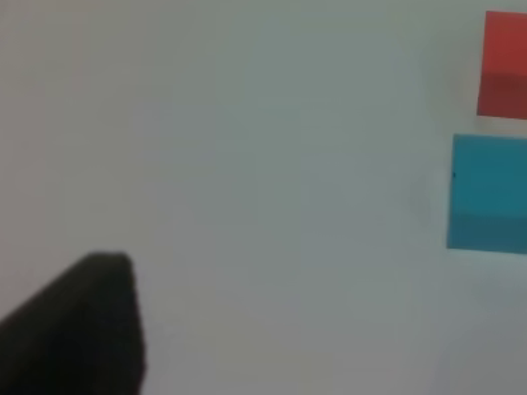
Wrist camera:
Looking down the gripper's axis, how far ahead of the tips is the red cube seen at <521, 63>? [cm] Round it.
26 centimeters.
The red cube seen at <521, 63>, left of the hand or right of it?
Right.
